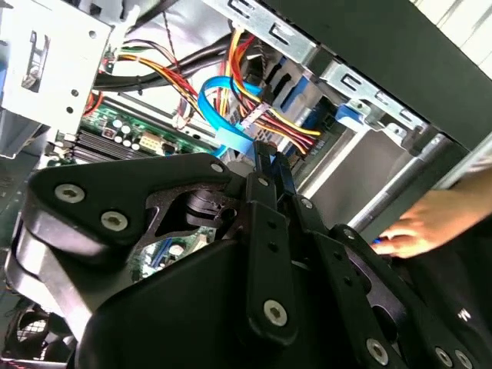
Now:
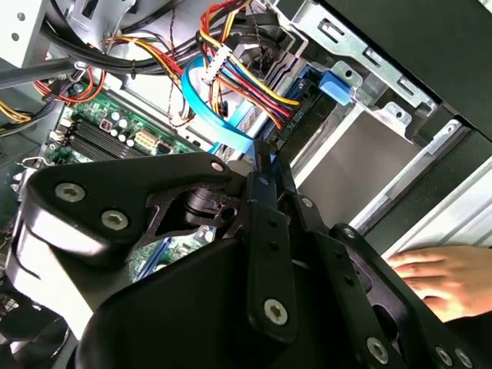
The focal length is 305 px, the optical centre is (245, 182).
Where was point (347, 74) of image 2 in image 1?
[358, 106]
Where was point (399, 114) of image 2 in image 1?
[397, 131]
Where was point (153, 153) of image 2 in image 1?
[158, 153]
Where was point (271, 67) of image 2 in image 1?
[268, 68]
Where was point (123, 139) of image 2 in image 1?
[128, 144]
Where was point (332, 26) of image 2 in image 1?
[352, 79]
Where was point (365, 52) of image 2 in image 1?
[376, 95]
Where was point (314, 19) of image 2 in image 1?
[338, 75]
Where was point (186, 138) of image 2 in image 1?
[186, 133]
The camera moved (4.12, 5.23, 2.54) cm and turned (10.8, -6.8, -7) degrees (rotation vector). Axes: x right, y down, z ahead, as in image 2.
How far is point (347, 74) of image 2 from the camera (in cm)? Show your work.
Same point in image 1: (358, 106)
Lens distortion: small
With the camera's turn undone = (358, 106) rotated by (-10.8, 6.8, 7) degrees = (403, 179)
Disparity in y = 179 − 74 = 105 px
Pixels from centre = 179 − 182 = -3 px
Depth = (focal length × move down − pixels from centre × move ahead) / disparity = (305 × 5.23 − (-3) × 2.54) / 105 = (1595.15 − (-7.62)) / 105 = 1602.77 / 105 = 15.3 cm
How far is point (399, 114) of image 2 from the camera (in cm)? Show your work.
Same point in image 1: (397, 131)
Lens distortion: small
With the camera's turn undone = (397, 131) rotated by (-10.8, 6.8, 7) degrees = (446, 210)
Disparity in y = 210 − 114 = 96 px
Pixels from centre = 210 − 182 = 28 px
Depth = (focal length × move down − pixels from centre × move ahead) / disparity = (305 × 5.23 − 28 × 2.54) / 96 = (1595.15 − 71.12) / 96 = 1524.03 / 96 = 15.9 cm
